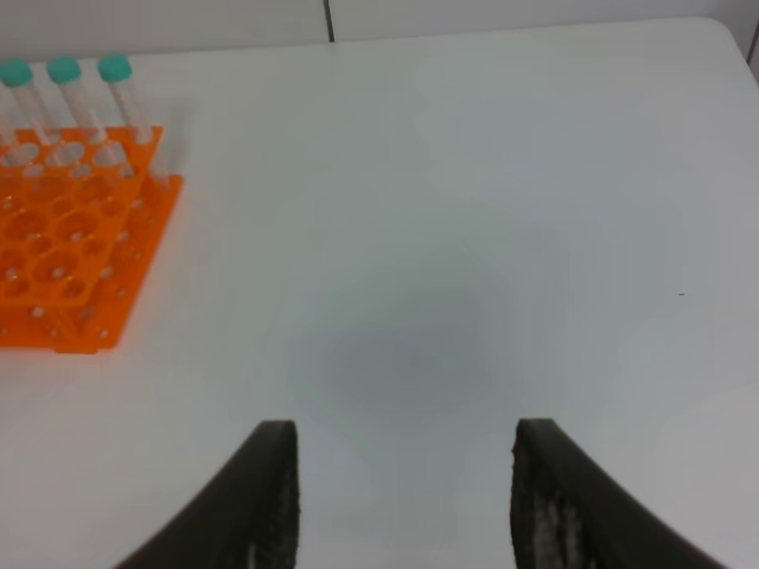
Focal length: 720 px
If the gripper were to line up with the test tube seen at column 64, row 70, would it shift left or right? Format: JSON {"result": "left"}
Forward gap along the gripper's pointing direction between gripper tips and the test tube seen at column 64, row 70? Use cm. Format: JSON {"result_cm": 39.8}
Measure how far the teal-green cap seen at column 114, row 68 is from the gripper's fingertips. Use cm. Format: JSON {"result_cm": 42.6}
